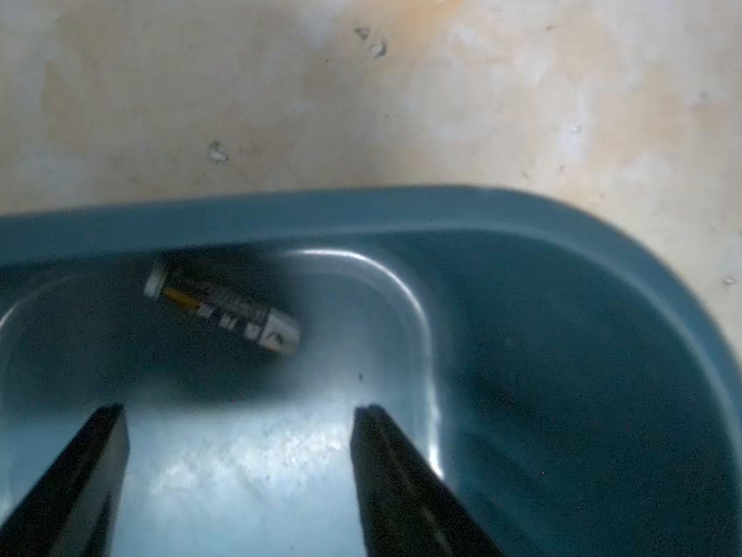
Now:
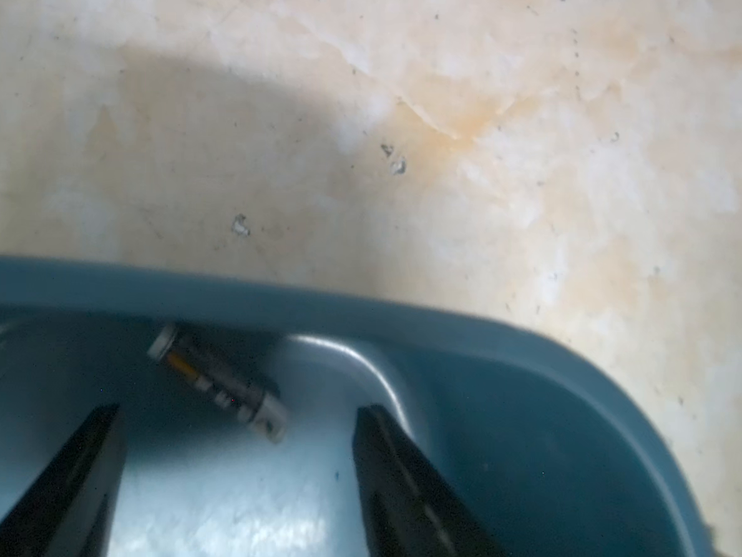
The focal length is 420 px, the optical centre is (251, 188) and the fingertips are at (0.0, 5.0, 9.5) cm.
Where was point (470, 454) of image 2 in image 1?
[492, 332]
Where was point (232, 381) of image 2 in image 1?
[233, 303]
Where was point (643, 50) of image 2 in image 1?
out of view
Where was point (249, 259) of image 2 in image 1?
[232, 184]
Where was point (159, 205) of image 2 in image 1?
[128, 150]
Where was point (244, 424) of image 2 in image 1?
[255, 341]
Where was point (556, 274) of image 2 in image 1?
[580, 126]
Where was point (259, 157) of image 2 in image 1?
[222, 76]
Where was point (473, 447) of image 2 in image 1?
[493, 324]
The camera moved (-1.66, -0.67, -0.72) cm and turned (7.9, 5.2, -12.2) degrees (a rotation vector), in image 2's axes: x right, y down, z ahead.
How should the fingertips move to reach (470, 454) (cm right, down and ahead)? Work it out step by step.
Same point in image 1: (492, 332)
Lens distortion: small
With the camera's turn undone = (492, 332) rotated by (-7.9, -5.2, 12.2) degrees = (416, 438)
Parallax in x = 416 - 470 = -54 px
Pixels from centre = 416 - 251 = 165 px
Depth = (focal length × move right - pixels from centre × move ahead) / parallax = (420 × (-1.66) - 165 × (-0.72)) / (-54) = (-697.2 - (-118.8)) / (-54) = -578.4 / (-54) = 10.7 cm
Right of the camera ≈ 5.6 cm
Down from the camera ≈ 6.4 cm
Offset = (right, down, depth) - fingertips = (5.6, 6.4, 10.7) - (0.0, 5.0, 9.5) = (5.6, 1.4, 1.2) cm
Between the fingers? no
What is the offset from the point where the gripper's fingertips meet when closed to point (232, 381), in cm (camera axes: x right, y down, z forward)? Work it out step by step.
Same point in image 1: (233, 303)
Lens distortion: small
With the camera's turn undone = (233, 303) rotated by (-7.9, -5.2, 12.2) degrees = (161, 358)
Parallax in x = 161 - 232 = -71 px
Pixels from centre = 161 - 251 = -90 px
Depth = (focal length × move right - pixels from centre × move ahead) / parallax = (420 × (-1.66) - (-90) × (-0.72)) / (-71) = (-697.2 - 64.8) / (-71) = -762 / (-71) = 10.7 cm
Right of the camera ≈ -0.5 cm
Down from the camera ≈ 4.6 cm
Offset = (right, down, depth) - fingertips = (-0.5, 4.6, 10.7) - (0.0, 5.0, 9.5) = (-0.5, -0.4, 1.2) cm
Between the fingers? maybe
